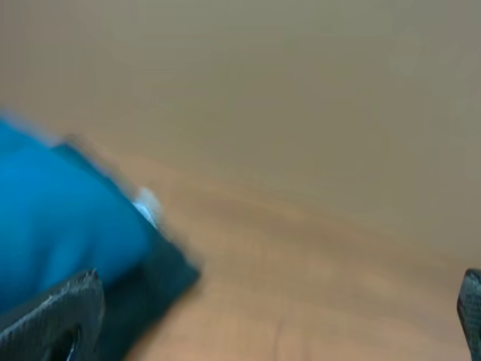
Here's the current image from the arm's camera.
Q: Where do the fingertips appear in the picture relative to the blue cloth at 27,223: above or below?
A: below
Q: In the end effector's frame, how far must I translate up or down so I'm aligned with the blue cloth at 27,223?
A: 75 millimetres down
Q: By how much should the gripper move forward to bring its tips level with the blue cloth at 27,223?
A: 129 millimetres
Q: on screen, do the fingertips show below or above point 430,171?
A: below
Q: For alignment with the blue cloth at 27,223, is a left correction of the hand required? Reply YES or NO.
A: YES
